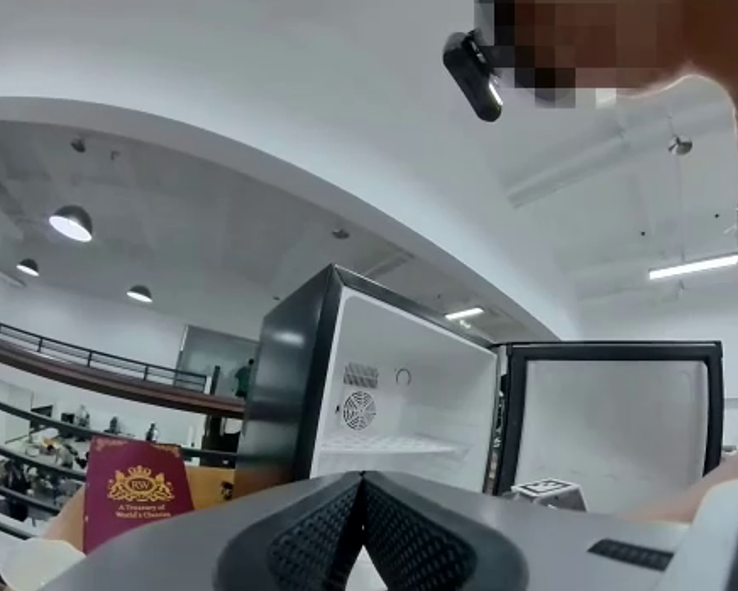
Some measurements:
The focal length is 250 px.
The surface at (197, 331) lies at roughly 207 inches from the camera.
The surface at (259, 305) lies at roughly 199 inches from the camera.
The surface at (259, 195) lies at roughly 107 inches from the camera.
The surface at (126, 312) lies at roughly 172 inches from the camera.
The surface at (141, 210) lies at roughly 108 inches from the camera.
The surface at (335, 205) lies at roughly 60 inches from the camera.
